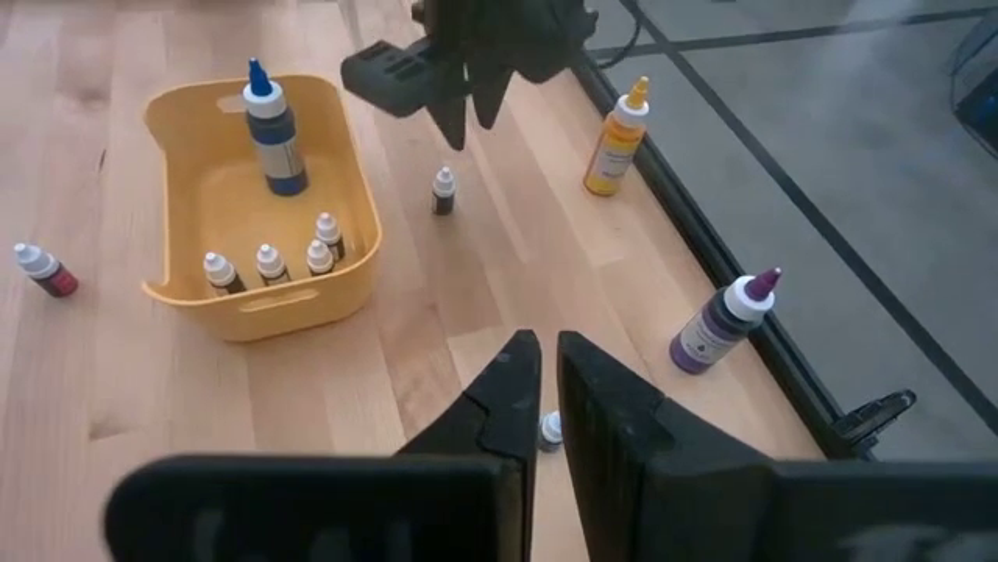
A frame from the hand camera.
Where's the orange squeeze bottle at 619,142 relative to you, gripper frame, all three ways? Reply in plain English. The fingertips need to go 9.6 centimetres right, 1.3 centimetres up and 35.9 centimetres forward.
Where's the taller blue-capped bottle at 276,131 relative to you, gripper frame, all three ways? Reply in plain English. The fingertips need to go 17.9 centimetres left, 2.6 centimetres up and 30.5 centimetres forward.
